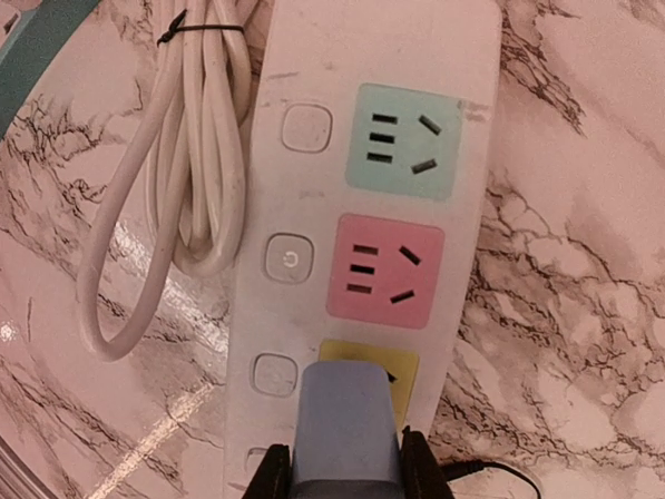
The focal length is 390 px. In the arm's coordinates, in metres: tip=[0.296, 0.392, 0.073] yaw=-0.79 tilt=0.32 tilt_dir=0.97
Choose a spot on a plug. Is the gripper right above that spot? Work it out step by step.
Plug: at (346, 436)
Going straight down, the gripper lands at: (333, 459)
Offset right in the picture: about 0.003 m
Offset up in the picture: about 0.012 m
Picture right, in the arm's axes = (cos(yaw), sin(yaw)) = (cos(-0.79), sin(-0.79)) = (0.704, -0.710)
Picture up, in the arm's axes = (-sin(yaw), cos(yaw)) = (0.710, 0.704)
Move = offset right * picture right + offset up * picture up = 0.003 * (0.704, -0.710) + 0.012 * (0.710, 0.704) = (0.011, 0.006) m
Goal = tip + move = (0.296, 0.392) + (0.011, 0.006) = (0.307, 0.398) m
Length of the move = sqrt(0.011^2 + 0.006^2) = 0.013 m
Lined up (within 0.02 m)? 0.013 < 0.02, so yes
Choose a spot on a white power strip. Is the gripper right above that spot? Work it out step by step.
White power strip: at (270, 167)
Going straight down, the gripper lands at: (333, 459)
Offset right in the picture: about -0.022 m
Offset up in the picture: about 0.078 m
Picture right, in the arm's axes = (cos(yaw), sin(yaw)) = (cos(-0.79), sin(-0.79)) = (0.704, -0.710)
Picture up, in the arm's axes = (-sin(yaw), cos(yaw)) = (0.710, 0.704)
Move = offset right * picture right + offset up * picture up = -0.022 * (0.704, -0.710) + 0.078 * (0.710, 0.704) = (0.040, 0.071) m
Goal = tip + move = (0.296, 0.392) + (0.040, 0.071) = (0.336, 0.463) m
Length of the move = sqrt(0.040^2 + 0.071^2) = 0.081 m
Lined up (within 0.02 m)? 0.081 >= 0.02, so no
